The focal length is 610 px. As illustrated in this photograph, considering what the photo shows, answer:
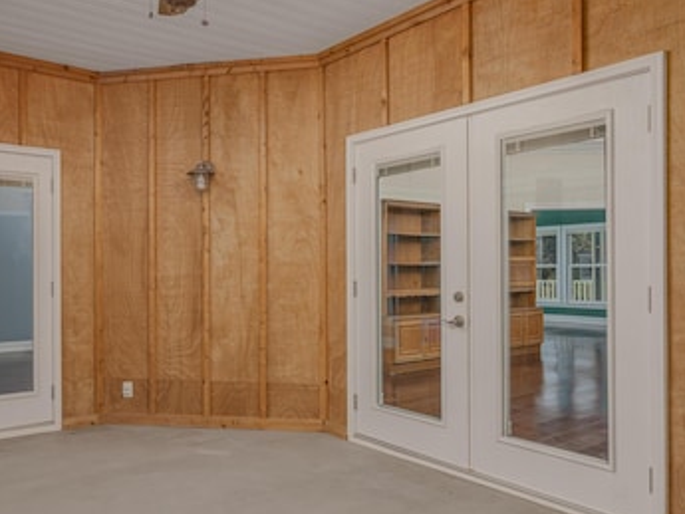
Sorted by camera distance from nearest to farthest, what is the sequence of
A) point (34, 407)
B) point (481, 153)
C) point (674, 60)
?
point (674, 60), point (481, 153), point (34, 407)

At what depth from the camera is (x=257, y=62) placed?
4.95m

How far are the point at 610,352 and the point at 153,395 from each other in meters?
3.48

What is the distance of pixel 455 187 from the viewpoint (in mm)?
3956

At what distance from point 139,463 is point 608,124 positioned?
3.45m

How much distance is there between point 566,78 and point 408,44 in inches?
49.0

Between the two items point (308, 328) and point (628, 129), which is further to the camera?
point (308, 328)

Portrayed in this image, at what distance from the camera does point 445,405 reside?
13.1 feet

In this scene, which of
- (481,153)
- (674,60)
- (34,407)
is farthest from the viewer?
(34,407)

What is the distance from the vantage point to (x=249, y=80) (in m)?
4.98

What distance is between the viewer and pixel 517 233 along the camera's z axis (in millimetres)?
3715

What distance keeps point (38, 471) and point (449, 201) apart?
125 inches

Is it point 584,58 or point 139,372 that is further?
point 139,372

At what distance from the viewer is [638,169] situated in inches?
124

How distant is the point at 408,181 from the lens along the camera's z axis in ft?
14.1

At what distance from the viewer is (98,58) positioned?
471 centimetres

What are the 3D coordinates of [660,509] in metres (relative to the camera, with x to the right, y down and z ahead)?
(1.45, 1.17, 3.02)

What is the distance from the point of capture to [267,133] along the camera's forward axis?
196 inches

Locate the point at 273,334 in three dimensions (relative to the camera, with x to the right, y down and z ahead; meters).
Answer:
(-0.59, 0.64, 4.93)

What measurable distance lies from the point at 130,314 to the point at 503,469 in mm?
3126

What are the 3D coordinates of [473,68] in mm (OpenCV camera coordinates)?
(777, -1152, 3846)

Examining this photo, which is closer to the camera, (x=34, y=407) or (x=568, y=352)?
(x=568, y=352)

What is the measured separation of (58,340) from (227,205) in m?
1.79
